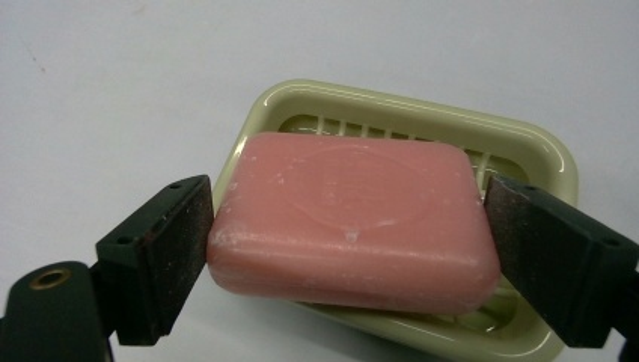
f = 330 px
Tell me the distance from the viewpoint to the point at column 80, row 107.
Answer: 7.5 in
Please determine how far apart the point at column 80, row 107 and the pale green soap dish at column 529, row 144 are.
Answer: 9.0 in
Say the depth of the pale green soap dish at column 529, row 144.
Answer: 4.6 in
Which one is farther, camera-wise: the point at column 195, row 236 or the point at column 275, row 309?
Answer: the point at column 275, row 309
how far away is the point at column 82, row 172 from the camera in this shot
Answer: 6.8 in
